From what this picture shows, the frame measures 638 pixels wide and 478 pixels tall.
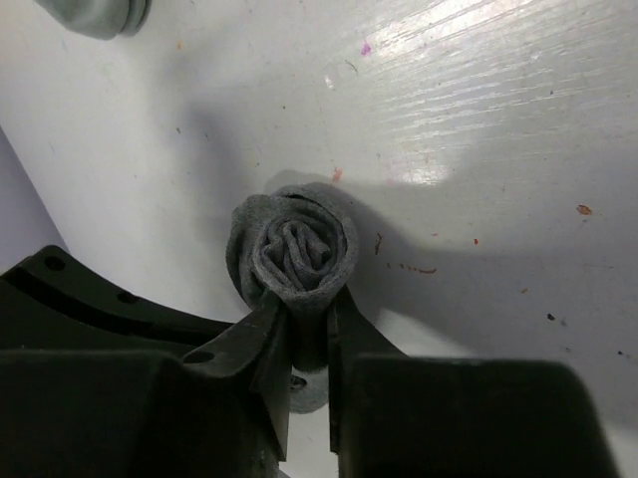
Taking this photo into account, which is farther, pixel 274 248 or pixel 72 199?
pixel 72 199

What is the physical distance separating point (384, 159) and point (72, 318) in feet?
0.45

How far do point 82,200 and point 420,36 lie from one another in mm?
408

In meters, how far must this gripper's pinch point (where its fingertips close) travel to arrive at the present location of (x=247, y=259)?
0.03

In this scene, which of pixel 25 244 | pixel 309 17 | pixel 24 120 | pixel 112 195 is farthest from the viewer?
pixel 25 244

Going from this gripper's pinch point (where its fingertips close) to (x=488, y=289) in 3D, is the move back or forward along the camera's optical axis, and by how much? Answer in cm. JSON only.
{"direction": "back", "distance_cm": 3.8}

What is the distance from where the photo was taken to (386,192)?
4.80 inches

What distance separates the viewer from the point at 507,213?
0.322 feet

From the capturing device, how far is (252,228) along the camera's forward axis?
148 millimetres

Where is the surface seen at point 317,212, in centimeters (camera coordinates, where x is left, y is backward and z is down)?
(0.3, -13.5, -0.8)

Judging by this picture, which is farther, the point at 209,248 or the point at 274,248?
the point at 209,248

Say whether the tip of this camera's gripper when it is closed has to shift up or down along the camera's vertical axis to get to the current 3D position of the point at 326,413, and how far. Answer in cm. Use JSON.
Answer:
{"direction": "down", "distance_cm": 8.2}

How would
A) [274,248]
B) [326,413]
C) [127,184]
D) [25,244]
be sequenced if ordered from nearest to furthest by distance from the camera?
[274,248], [326,413], [127,184], [25,244]

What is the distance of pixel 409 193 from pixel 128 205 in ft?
0.84

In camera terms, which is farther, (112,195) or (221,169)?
(112,195)

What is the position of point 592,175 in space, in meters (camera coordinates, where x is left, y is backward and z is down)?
(-0.056, -0.082, -0.013)

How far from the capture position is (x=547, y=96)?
0.08 meters

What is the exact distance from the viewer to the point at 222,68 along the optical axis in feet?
0.49

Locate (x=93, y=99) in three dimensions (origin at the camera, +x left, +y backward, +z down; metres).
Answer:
(0.154, -0.256, -0.091)

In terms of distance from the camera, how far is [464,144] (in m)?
0.10

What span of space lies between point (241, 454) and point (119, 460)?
0.04m

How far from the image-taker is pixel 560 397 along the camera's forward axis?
3.1 cm

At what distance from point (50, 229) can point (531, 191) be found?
2.286ft

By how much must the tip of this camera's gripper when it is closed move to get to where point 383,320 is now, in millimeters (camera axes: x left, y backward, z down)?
(-27, -1, 13)

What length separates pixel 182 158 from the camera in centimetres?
20.5

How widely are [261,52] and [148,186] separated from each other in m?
0.16

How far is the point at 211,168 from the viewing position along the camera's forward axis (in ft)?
0.62
